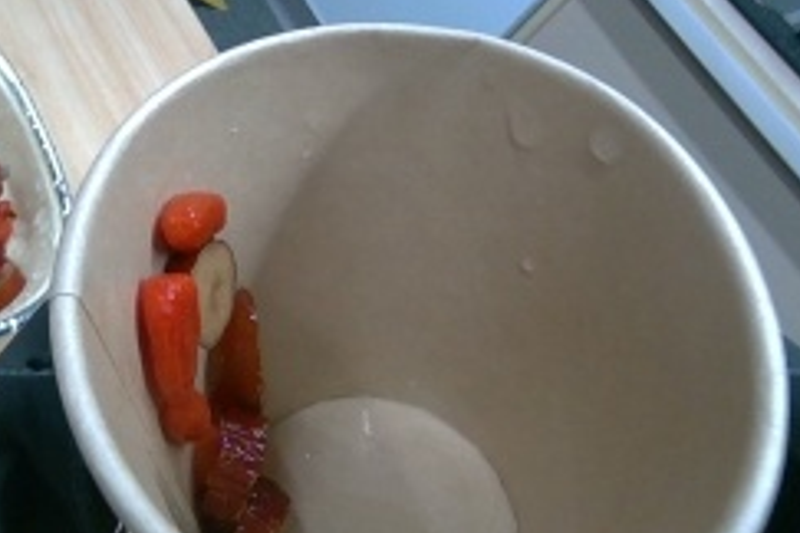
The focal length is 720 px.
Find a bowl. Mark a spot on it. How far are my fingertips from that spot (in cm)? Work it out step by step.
Where the fingertips would meet: at (367, 285), depth: about 11.2 cm
Bowl: at (498, 271), depth: about 12.2 cm
Ahead = object depth - fingertip depth = 12.2 - 11.2 = 1.0 cm
Right of the fingertips: about 2.3 cm
Down from the fingertips: about -0.2 cm
Straight-line distance = sqrt(ahead^2 + right^2 + down^2) = sqrt(1.0^2 + 2.3^2 + (-0.2)^2) = 2.5 cm
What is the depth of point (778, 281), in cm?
120.8
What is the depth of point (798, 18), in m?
1.731
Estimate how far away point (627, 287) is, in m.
0.093
